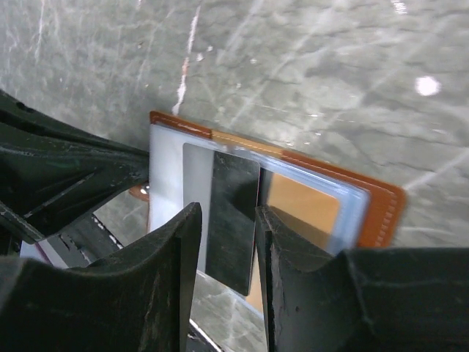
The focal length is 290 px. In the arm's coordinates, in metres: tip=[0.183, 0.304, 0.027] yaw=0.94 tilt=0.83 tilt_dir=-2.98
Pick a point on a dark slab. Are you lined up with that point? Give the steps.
Dark slab: pixel (231, 220)
Spot straight below the gripper: (244, 200)
Error right in the picture ≈ -0.008 m
Error up in the picture ≈ -0.014 m
Picture right, in the arm's axes = (cos(yaw), sin(yaw)) = (cos(0.94), sin(0.94)) = (0.590, 0.808)
Picture up, in the arm's axes = (-sin(yaw), cos(yaw)) = (-0.808, 0.590)
Move = error right * picture right + error up * picture up = -0.008 * (0.590, 0.808) + (-0.014) * (-0.808, 0.590) = (0.007, -0.015) m
Target = tip + move = (0.183, 0.304) + (0.007, -0.015) = (0.190, 0.289) m
Distance to move = sqrt(0.007^2 + (-0.015)^2) = 0.017 m
Lined up (within 0.02 m)? 0.017 < 0.02, so yes
